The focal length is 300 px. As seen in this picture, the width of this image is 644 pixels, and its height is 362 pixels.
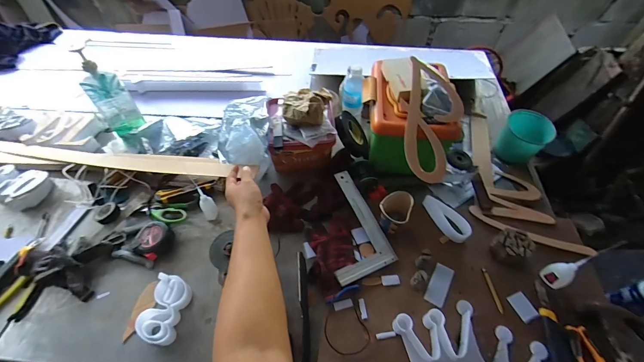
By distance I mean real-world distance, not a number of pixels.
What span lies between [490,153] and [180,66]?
3.800 ft

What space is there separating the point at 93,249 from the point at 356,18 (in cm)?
171.0

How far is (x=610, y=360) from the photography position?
556mm

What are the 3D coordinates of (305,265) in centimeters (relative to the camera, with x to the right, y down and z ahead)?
(-3.6, 18.7, 65.1)

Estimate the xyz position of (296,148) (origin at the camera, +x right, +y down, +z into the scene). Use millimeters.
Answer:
(-64, -81, 735)

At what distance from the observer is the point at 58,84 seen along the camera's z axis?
1.056 meters

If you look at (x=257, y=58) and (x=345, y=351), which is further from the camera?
(x=257, y=58)

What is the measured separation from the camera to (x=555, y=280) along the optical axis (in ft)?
2.065

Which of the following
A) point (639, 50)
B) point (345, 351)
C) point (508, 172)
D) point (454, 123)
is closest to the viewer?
point (345, 351)

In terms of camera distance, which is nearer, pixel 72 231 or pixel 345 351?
pixel 345 351

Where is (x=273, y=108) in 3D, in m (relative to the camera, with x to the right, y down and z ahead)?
(-0.138, -0.203, 0.834)

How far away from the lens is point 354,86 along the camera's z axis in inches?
32.12

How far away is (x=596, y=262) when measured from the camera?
2.515 feet

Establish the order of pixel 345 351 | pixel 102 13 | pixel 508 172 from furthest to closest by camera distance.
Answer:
pixel 102 13, pixel 508 172, pixel 345 351

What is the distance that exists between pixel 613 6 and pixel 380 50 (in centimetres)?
134.0

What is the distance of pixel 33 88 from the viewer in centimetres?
102.6

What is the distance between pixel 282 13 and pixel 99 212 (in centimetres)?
147.6

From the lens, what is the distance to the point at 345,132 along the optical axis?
79.1 centimetres

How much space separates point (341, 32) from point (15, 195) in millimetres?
1675

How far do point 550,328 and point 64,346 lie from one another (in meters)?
0.968

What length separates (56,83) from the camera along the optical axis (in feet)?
3.471

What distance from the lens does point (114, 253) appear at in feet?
2.244

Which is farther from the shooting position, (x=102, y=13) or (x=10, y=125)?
(x=102, y=13)
